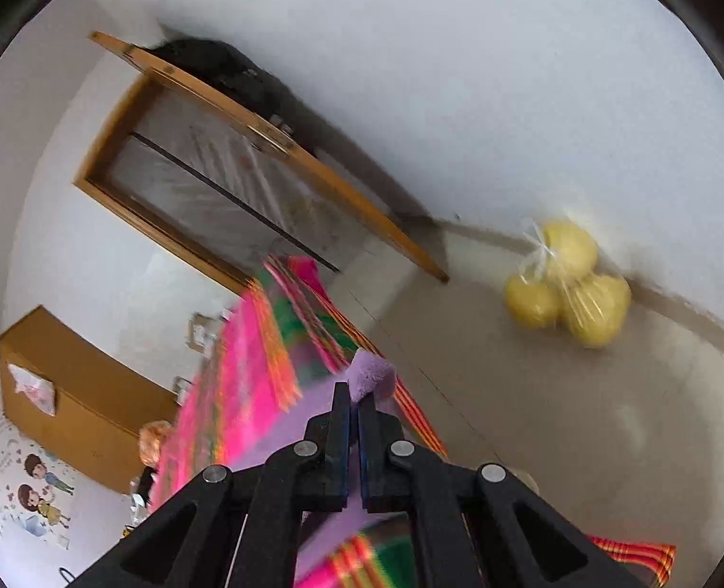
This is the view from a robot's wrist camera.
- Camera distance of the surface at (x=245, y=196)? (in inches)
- I'd say 71.5 inches.
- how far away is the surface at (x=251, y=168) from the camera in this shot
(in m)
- The surface at (x=251, y=168) sits about 1.768 metres away.
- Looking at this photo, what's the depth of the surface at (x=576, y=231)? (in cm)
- It's 55.4 centimetres away.
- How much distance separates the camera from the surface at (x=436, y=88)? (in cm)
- 53.8 centimetres, roughly.
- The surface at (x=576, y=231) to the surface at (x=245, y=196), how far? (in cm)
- Roughly 188.3 centimetres.
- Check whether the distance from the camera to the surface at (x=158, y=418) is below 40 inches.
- No
